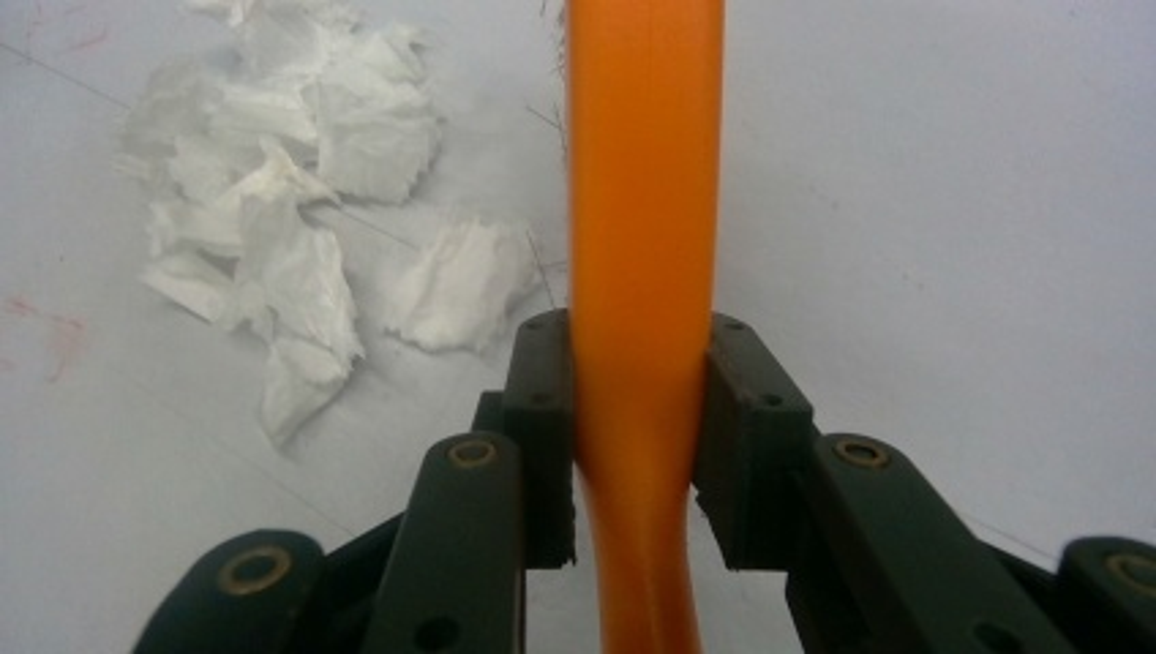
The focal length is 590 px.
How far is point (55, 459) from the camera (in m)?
0.216
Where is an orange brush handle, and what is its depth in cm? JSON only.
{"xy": [644, 61], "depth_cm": 8.1}
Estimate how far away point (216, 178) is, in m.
0.235
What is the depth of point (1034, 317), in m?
0.166
